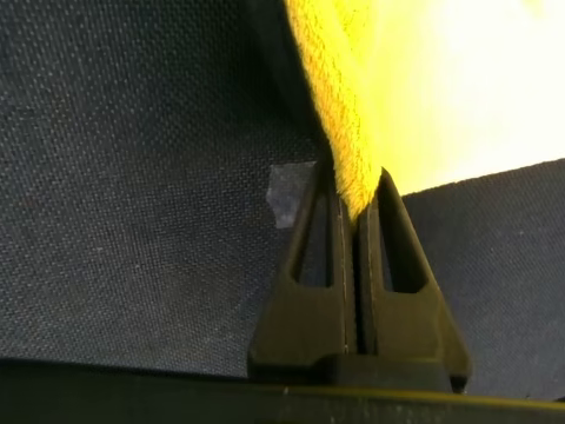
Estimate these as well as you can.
- What's the depth to pixel (365, 291) (centimetres)? Round it. Leave out the unit.
= 7
- Hey, which is nearer the camera, pixel (557, 40) or pixel (410, 324)?
= pixel (410, 324)
- Looking at this photo, what's the depth of pixel (530, 117) (centimetres)? Round it. Leave out the unit.
= 14
- For this image, determine the depth of pixel (132, 205). In centimetres, please. Round it. Leave out the unit.
= 12
